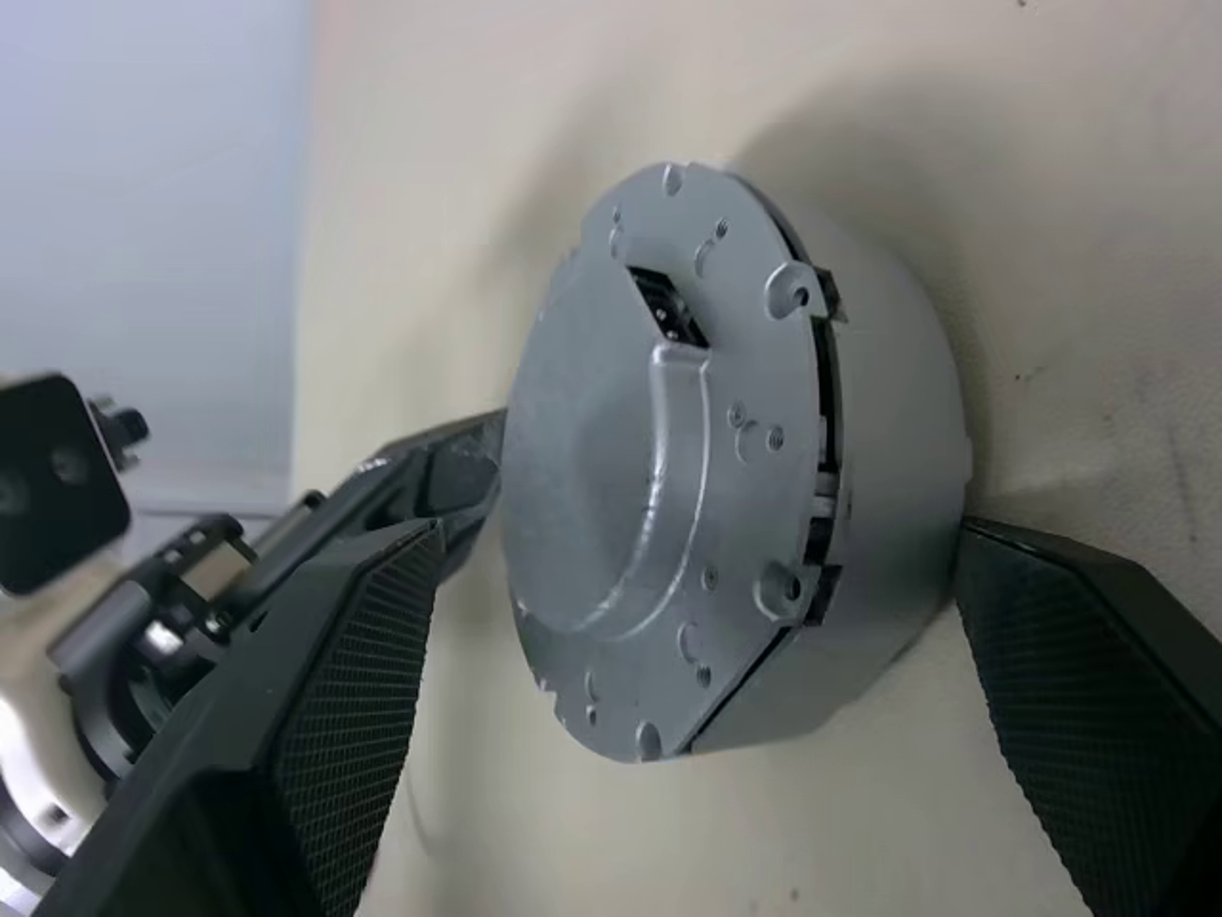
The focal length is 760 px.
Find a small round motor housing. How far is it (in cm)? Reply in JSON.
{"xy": [739, 449], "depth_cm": 9.1}
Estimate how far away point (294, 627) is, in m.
0.07
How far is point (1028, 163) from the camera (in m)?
0.10
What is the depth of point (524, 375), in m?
0.14
